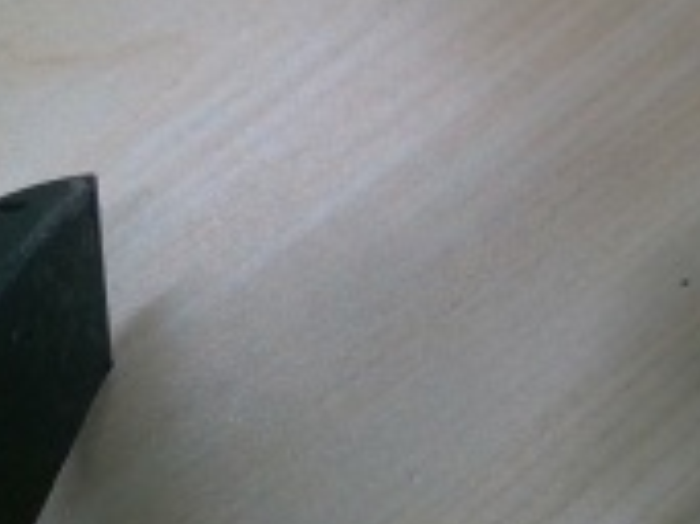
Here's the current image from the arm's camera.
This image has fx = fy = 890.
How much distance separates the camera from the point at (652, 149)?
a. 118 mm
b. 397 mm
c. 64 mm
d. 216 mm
a
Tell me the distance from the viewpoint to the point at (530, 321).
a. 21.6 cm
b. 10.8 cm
b
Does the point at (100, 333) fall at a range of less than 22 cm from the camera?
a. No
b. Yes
b
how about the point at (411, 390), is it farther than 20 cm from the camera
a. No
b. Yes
a
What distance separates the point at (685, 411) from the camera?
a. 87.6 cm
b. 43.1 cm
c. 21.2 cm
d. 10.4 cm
d
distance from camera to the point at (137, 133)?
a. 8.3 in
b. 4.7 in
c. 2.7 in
b
